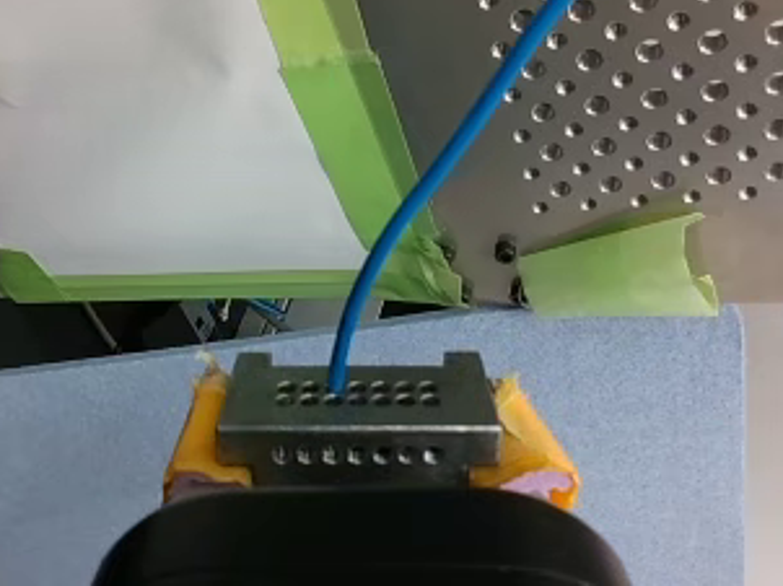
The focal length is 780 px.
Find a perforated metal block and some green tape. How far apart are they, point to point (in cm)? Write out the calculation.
Perforated metal block: at (696, 99), depth ≈ 28.2 cm
Green tape: at (615, 273), depth ≈ 34.7 cm
Difference in the image plane ≈ 6.1 cm
Depth difference = 34.7 − 28.2 = 6.5 cm
Total distance = √(difference in the image plane² + depth difference²) = √(6.1² + 6.5²) = 8.9 cm
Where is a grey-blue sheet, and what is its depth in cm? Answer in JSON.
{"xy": [22, 473], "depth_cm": 57.0}
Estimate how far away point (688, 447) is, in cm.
44.3
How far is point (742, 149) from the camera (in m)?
0.30
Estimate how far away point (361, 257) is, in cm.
40.8
